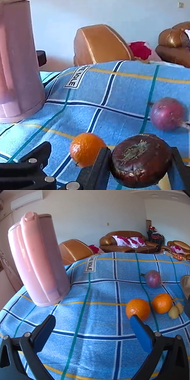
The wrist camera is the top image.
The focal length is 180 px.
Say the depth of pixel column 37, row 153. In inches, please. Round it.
Roughly 6 inches.

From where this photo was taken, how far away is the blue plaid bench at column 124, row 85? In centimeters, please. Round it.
The blue plaid bench at column 124, row 85 sits about 33 centimeters away.

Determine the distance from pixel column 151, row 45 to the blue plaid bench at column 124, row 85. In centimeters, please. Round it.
Around 241 centimeters.

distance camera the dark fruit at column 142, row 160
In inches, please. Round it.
I'd say 4 inches.

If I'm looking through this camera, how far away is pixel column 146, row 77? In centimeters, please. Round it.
Estimated at 32 centimeters.

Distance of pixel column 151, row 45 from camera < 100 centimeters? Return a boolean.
False

